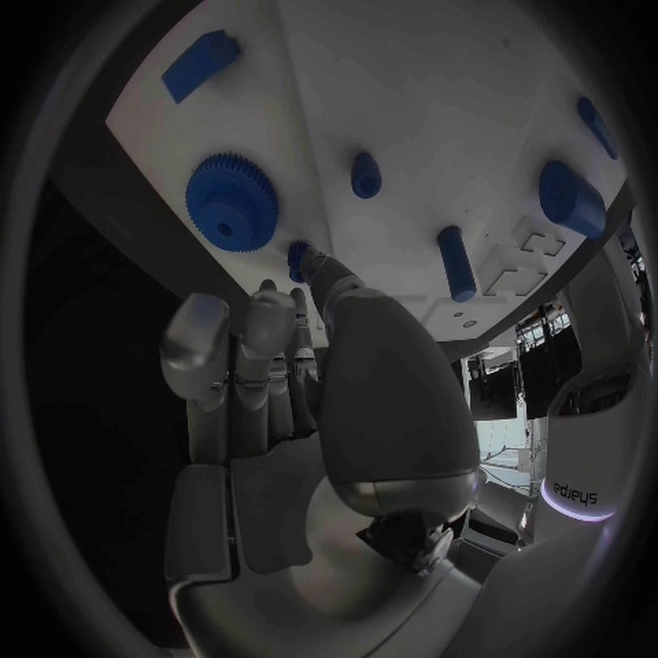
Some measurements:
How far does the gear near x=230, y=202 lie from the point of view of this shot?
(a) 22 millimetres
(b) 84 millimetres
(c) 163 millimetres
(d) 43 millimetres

(b) 84 millimetres

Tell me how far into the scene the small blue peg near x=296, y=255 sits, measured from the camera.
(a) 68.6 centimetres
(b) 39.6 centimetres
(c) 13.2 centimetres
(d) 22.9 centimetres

(c) 13.2 centimetres

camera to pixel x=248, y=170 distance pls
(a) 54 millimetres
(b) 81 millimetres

(b) 81 millimetres

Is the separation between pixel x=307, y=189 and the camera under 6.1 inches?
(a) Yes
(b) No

(a) Yes

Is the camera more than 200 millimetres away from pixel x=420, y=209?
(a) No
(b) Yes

(a) No

